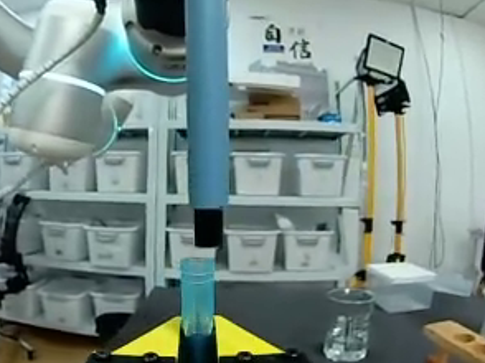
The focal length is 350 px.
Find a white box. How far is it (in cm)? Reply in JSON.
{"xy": [256, 170], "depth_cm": 188.0}
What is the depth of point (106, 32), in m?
0.327
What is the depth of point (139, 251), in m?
1.997
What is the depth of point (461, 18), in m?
2.256
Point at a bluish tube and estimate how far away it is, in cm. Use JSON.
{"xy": [198, 269], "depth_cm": 10.8}
